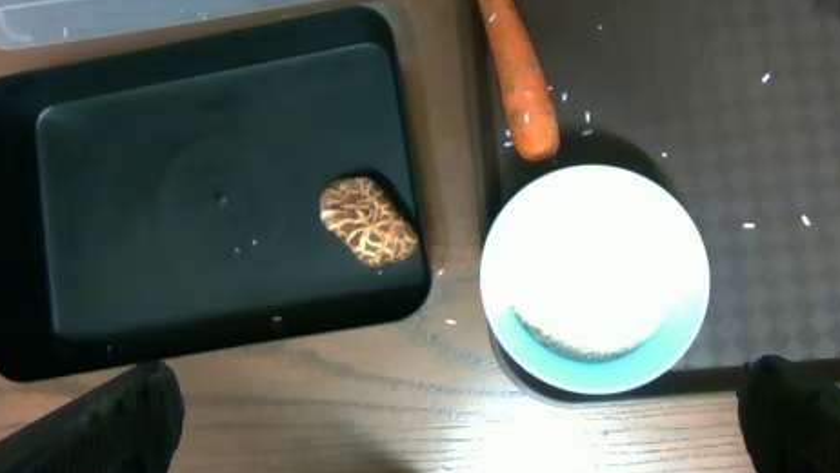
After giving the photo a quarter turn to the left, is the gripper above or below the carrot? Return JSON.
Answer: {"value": "below"}
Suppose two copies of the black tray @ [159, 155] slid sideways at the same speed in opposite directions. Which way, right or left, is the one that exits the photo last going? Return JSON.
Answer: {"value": "right"}
